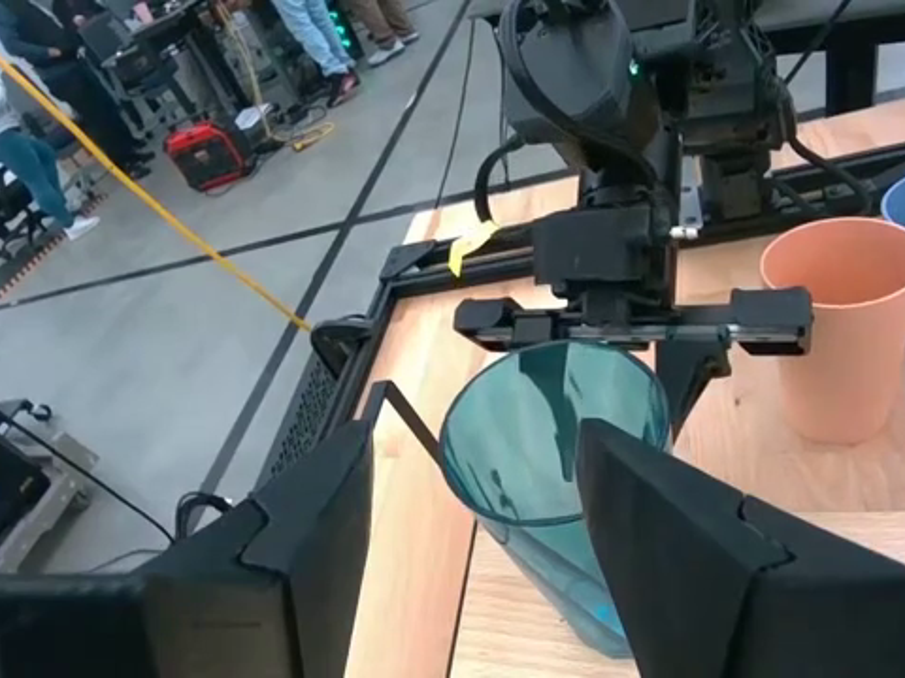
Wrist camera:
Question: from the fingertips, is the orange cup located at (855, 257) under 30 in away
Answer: Yes.

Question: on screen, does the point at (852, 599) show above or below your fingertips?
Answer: Below.

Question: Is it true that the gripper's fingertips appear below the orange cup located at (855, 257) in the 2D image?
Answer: Yes.

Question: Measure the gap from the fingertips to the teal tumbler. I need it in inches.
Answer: 6.6

